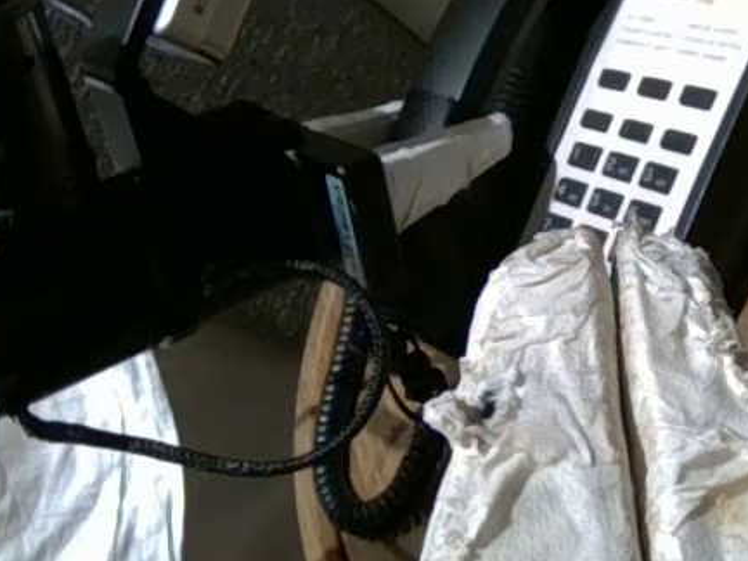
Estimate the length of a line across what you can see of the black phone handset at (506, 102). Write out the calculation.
Physical size ≈ 5.7 cm
Endpoints: (425, 67), (553, 123)
Size in the image = sqrt((553 - 425)^2 + (123 - 67)^2) = 140 px
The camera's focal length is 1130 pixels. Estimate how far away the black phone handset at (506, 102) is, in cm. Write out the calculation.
Depth = focal length * physical size / size in the image = 1130 * 5.7 / 140 = 46.0 cm
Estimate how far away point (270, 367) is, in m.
0.764
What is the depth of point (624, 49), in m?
0.443
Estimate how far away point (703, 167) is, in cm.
39.8
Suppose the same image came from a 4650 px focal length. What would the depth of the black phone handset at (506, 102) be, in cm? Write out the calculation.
Depth = focal length * physical size / size in the image = 4650 * 5.7 / 140 = 189.3 cm
